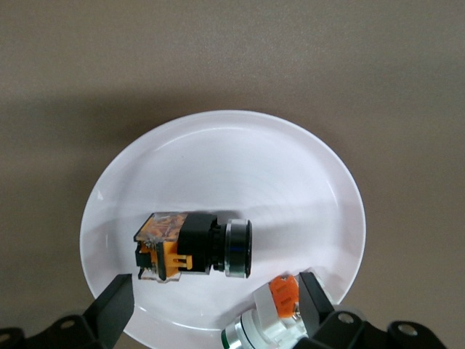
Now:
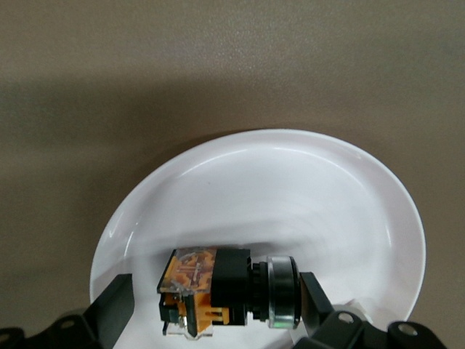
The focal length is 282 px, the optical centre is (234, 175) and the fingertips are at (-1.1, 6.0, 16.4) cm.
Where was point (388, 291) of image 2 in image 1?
[339, 260]
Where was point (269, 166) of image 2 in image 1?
[234, 143]
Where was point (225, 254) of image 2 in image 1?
[194, 217]
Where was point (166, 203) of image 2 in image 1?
[146, 173]
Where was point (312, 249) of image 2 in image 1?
[271, 219]
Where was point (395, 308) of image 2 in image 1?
[344, 275]
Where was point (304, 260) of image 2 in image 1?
[265, 229]
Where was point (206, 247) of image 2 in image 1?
[180, 212]
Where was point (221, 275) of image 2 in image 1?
[188, 230]
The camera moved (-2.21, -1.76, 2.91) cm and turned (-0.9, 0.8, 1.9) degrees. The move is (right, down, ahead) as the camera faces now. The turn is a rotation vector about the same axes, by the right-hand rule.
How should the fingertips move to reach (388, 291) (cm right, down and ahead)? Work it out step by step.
In image 1: (339, 260)
Lens distortion: small
Without the rotation = (339, 260) rotated by (0.9, -0.8, -1.9) degrees = (337, 251)
Parallax in x = 337 - 388 = -51 px
Pixels from centre = 337 - 234 = 103 px
Depth = (focal length * move right - pixels from centre * move ahead) / parallax = (282 * (-2.21) - 103 * 2.91) / (-51) = (-623.22 - 299.73) / (-51) = -922.95 / (-51) = 18.1 cm
Right of the camera: about 10.0 cm
Down from the camera: about 7.6 cm
From the fingertips = (right, down, depth) - fingertips = (10.0, 7.6, 18.1) - (-1.1, 6.0, 16.4) = (11.1, 1.6, 1.7) cm
Is that point where the fingertips would close? no
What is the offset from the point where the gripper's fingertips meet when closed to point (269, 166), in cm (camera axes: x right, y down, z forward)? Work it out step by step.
In image 1: (234, 143)
Lens distortion: small
Without the rotation = (234, 143) rotated by (0.9, -0.8, -1.9) degrees = (229, 139)
Parallax in x = 229 - 269 = -40 px
Pixels from centre = 229 - 234 = -5 px
Depth = (focal length * move right - pixels from centre * move ahead) / parallax = (282 * (-2.21) - (-5) * 2.91) / (-40) = (-623.22 - (-14.55)) / (-40) = -608.67 / (-40) = 15.2 cm
Right of the camera = (x - centre x) * depth / focal length = (269 - 234) * 15.2 / 282 = 1.9 cm
Down from the camera = (y - centre y) * depth / focal length = (166 - 175) * 15.2 / 282 = -0.5 cm
From the fingertips = (right, down, depth) - fingertips = (1.9, -0.5, 15.2) - (-1.1, 6.0, 16.4) = (3.0, -6.5, -1.2) cm
Is that point where the fingertips would close? no
